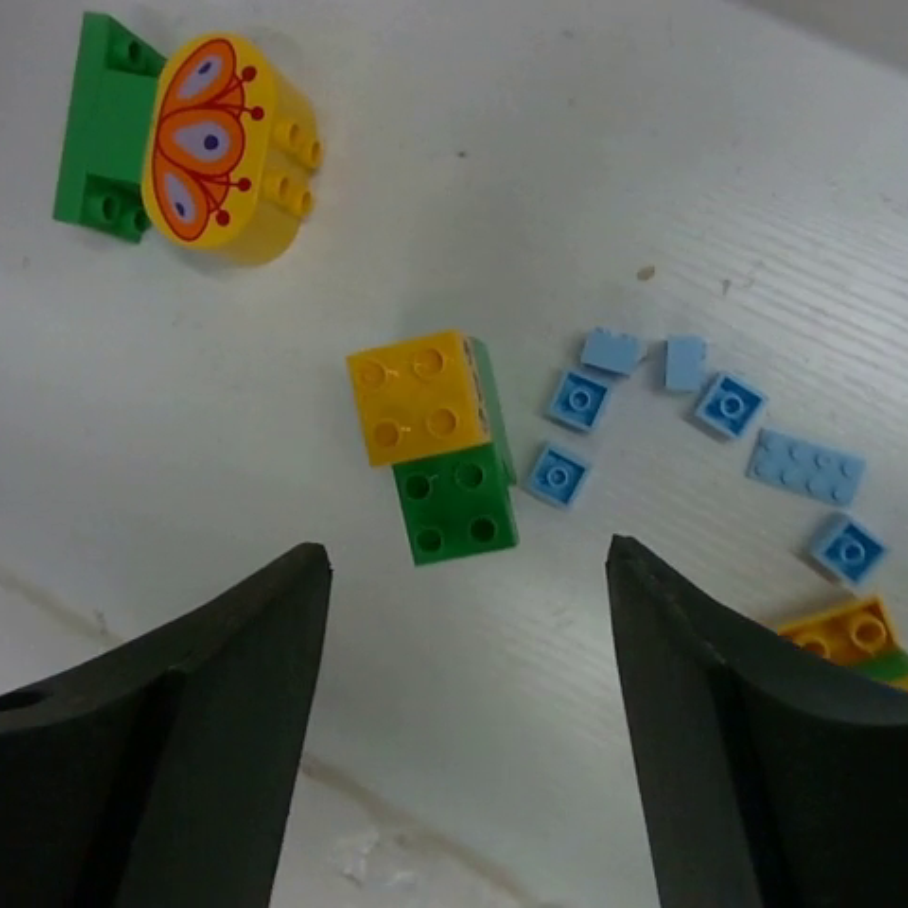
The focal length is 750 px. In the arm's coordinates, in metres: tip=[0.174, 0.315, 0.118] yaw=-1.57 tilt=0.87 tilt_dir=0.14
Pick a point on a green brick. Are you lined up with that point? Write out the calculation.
Green brick: pixel (454, 496)
Spot straight below the gripper: (515, 521)
Offset right in the image ≈ -0.017 m
Offset up in the image ≈ 0.007 m
Image right, in the arm's axes = (cos(yaw), sin(yaw)) = (cos(-1.57), sin(-1.57)) = (0.001, -1.000)
Image up, in the arm's axes = (-sin(yaw), cos(yaw)) = (1.000, 0.001)
Move = offset right × image right + offset up × image up = -0.017 × (0.001, -1.000) + 0.007 × (1.000, 0.001) = (0.007, 0.017) m
Target = tip + move = (0.174, 0.315) + (0.007, 0.017) = (0.181, 0.332) m
Distance to move = √(0.007² + 0.017²) = 0.018 m
Lined up (within 0.02 m)? 0.018 < 0.02, so yes
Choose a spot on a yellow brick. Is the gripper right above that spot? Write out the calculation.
Yellow brick: pixel (420, 405)
Spot straight below the gripper: (515, 521)
Offset right in the image ≈ -0.022 m
Offset up in the image ≈ 0.033 m
Image right, in the arm's axes = (cos(yaw), sin(yaw)) = (cos(-1.57), sin(-1.57)) = (0.001, -1.000)
Image up, in the arm's axes = (-sin(yaw), cos(yaw)) = (1.000, 0.001)
Move = offset right × image right + offset up × image up = -0.022 × (0.001, -1.000) + 0.033 × (1.000, 0.001) = (0.033, 0.022) m
Target = tip + move = (0.174, 0.315) + (0.033, 0.022) = (0.207, 0.337) m
Distance to move = √(0.033² + 0.022²) = 0.040 m
Lined up (within 0.02 m)? 0.040 ≥ 0.02, so no
